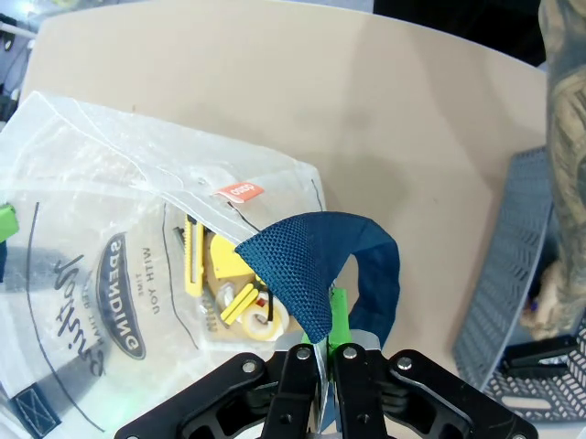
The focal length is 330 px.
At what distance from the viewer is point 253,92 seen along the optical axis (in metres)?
0.411

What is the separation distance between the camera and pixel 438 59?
344 millimetres

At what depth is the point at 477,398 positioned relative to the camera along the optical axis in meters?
0.074

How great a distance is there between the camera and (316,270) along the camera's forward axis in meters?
0.124

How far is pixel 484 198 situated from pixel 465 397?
339 mm

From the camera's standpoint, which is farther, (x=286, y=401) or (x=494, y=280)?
(x=494, y=280)

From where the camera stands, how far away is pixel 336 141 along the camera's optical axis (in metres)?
0.389

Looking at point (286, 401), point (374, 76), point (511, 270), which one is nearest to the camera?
point (286, 401)

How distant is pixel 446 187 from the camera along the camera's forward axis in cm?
35.9

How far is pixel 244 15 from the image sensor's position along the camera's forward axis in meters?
0.404

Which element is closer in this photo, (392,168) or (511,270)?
(511,270)

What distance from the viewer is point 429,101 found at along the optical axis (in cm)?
35.4

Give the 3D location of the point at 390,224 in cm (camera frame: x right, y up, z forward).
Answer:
(12.1, 0.6, 38.1)

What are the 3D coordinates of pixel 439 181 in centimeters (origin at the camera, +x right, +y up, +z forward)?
(17.7, 5.6, 36.1)

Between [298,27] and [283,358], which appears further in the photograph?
[298,27]

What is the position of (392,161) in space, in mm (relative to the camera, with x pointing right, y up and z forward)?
(123, 80, 374)

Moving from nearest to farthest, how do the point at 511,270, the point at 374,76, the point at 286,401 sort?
the point at 286,401 → the point at 511,270 → the point at 374,76

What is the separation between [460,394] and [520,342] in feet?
1.185

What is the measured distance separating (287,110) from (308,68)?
61mm

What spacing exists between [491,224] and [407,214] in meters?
0.106

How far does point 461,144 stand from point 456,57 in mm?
114

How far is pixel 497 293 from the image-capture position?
285 mm

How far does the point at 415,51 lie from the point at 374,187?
181mm
